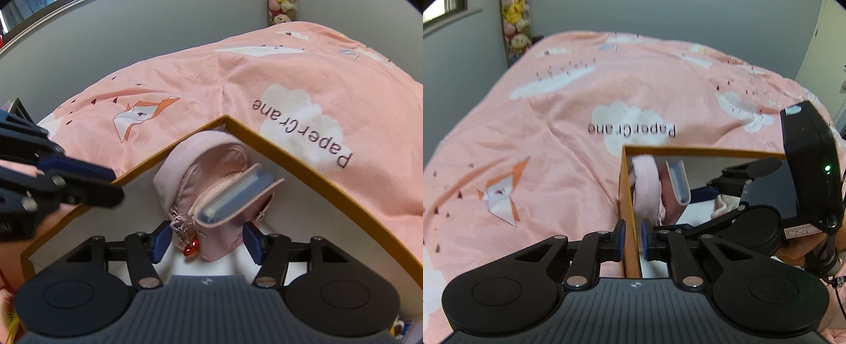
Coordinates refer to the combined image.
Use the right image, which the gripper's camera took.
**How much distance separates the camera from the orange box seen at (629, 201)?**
18.7cm

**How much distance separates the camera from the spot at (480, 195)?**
24.7cm

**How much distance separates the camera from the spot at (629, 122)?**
37.6cm

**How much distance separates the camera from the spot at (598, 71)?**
39.7cm

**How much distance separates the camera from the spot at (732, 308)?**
4.4cm

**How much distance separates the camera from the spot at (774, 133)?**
44.9cm

